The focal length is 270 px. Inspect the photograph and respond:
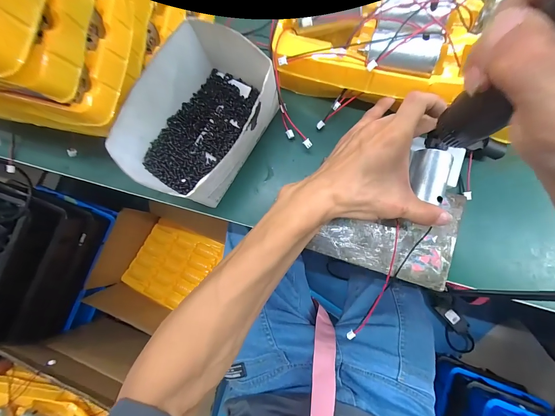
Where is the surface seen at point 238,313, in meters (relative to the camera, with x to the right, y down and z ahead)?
(-0.032, 0.087, 0.224)

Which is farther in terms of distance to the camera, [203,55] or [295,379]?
[295,379]

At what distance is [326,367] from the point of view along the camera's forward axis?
36.5 cm

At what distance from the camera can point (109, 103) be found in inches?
8.90

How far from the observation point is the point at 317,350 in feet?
1.245

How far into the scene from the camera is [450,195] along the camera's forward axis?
0.277 m

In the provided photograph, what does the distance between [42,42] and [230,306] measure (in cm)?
22.5

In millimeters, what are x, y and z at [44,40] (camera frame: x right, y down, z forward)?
(-153, -110, 177)

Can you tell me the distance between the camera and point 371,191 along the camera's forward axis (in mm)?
218

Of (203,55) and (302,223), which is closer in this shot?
(302,223)

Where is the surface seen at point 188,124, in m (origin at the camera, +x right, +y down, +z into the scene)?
(-0.100, -0.094, 0.305)

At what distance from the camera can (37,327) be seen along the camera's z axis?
2.150ft

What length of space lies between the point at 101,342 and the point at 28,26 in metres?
0.888

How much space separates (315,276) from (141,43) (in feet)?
2.807

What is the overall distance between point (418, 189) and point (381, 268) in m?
0.085

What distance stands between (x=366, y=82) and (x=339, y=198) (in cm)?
12.3

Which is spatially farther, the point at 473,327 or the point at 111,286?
the point at 473,327

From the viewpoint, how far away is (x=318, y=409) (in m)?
0.331

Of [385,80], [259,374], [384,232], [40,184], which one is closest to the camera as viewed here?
[385,80]

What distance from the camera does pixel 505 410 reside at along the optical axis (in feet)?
2.050

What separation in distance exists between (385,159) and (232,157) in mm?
127

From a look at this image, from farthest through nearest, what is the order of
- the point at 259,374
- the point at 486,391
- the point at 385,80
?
the point at 486,391, the point at 259,374, the point at 385,80

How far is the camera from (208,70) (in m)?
0.310
